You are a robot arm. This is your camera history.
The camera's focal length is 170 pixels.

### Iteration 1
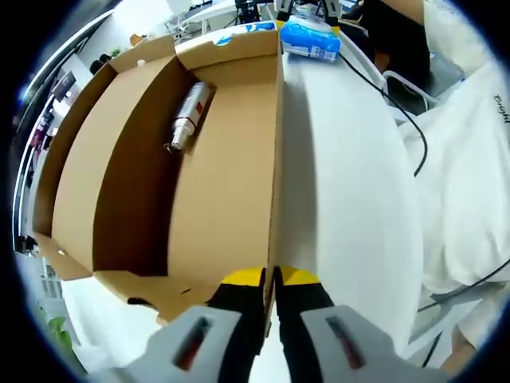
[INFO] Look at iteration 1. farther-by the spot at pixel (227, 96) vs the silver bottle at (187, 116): 1.6 inches

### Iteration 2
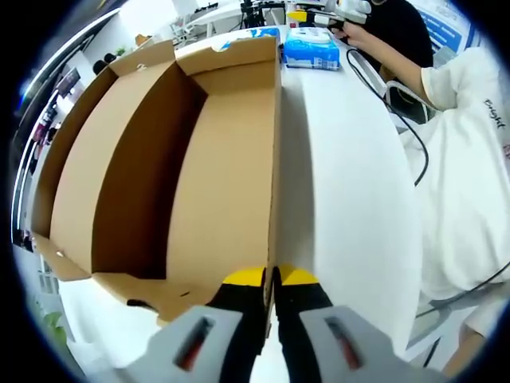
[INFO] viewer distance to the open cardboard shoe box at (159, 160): 6.8 inches
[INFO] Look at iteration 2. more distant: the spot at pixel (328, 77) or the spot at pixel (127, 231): the spot at pixel (328, 77)
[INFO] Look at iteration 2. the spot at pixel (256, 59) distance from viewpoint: 6.4 inches
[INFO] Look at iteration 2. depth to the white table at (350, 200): 6.2 inches
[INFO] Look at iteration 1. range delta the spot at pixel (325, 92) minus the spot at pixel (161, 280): 2.8 inches
